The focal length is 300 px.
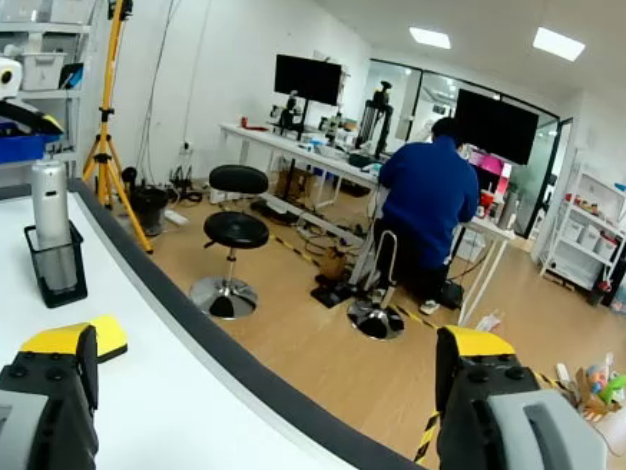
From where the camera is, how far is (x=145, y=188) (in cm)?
195.4

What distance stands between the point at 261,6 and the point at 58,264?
3.626 metres

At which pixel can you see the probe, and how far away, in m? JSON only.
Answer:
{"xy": [52, 201], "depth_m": 0.260}

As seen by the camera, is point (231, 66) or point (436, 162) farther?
point (231, 66)

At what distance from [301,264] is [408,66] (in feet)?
15.985

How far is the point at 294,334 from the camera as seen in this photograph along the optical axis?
4.997 feet

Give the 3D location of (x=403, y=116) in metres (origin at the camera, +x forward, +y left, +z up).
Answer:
(5.426, -1.833, 2.240)

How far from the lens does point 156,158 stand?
2575 mm

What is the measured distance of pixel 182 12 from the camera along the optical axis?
2.043m

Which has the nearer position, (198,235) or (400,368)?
(400,368)

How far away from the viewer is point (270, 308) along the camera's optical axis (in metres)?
1.667

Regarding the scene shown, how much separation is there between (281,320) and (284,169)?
2408mm

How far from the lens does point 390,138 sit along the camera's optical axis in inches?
222.26

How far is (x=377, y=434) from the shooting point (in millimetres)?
1059

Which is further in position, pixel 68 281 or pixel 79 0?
pixel 79 0

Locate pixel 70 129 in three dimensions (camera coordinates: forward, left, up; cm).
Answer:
(153.8, 170.4, 71.5)

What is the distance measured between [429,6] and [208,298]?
12.543ft

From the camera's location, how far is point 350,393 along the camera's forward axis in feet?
4.102
